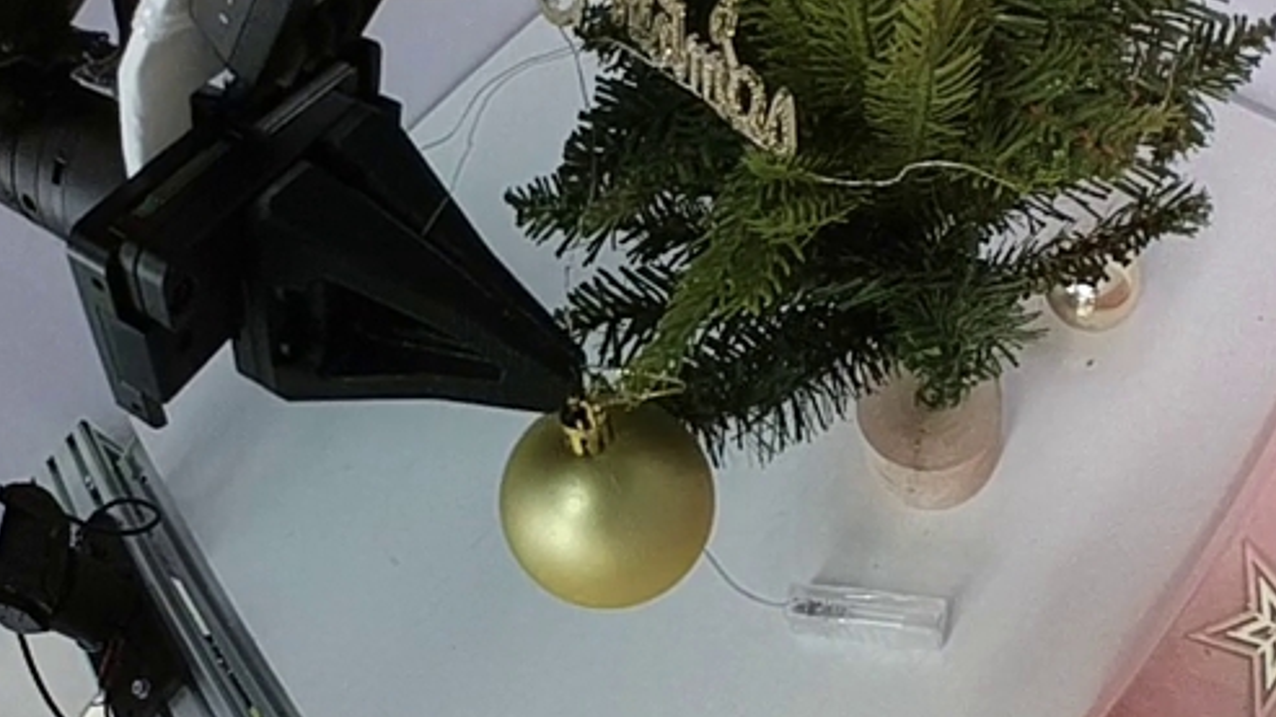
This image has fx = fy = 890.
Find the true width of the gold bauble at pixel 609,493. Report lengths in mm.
54 mm.
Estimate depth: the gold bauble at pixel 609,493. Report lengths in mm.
211 mm.
